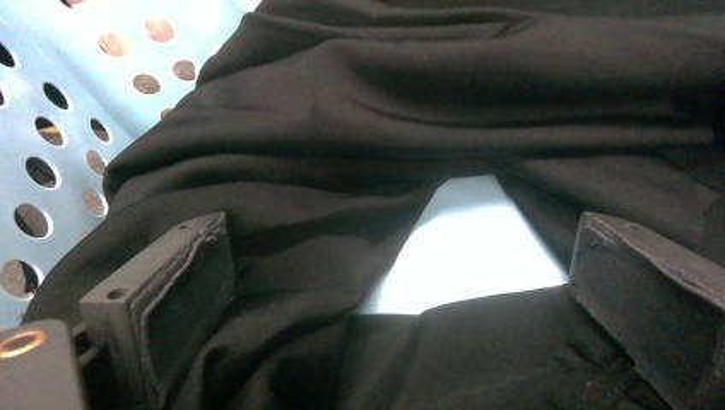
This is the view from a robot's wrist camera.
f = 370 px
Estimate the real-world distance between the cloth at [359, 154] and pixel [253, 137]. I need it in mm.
28
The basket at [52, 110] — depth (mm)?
104
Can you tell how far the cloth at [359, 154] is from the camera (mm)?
97
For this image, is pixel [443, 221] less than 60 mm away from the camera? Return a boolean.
False
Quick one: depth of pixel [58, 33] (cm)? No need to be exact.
11
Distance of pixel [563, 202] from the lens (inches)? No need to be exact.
4
